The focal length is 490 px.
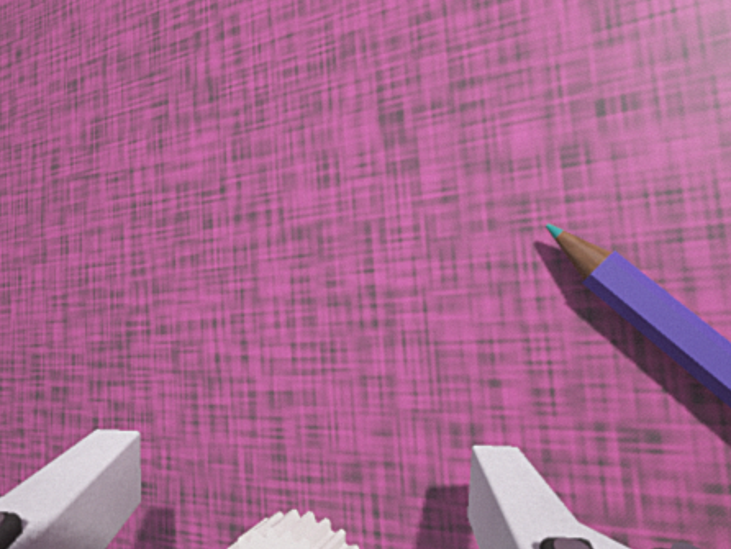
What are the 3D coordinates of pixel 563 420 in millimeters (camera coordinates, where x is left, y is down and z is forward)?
(-46, 34, 115)

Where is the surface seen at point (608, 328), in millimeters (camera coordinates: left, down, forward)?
(-55, 12, 112)

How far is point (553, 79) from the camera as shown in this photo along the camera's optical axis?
119mm

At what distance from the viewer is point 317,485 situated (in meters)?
0.138

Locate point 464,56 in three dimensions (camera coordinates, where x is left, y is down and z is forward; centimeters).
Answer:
(-2.6, -5.7, 12.7)

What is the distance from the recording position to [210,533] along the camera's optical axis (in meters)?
0.151

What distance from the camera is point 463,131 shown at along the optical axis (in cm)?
12.7

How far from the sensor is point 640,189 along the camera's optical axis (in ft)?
0.364

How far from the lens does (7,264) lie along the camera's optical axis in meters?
0.195

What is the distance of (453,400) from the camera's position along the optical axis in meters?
0.125

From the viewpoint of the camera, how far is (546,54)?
0.120 metres

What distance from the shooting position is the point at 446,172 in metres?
0.128
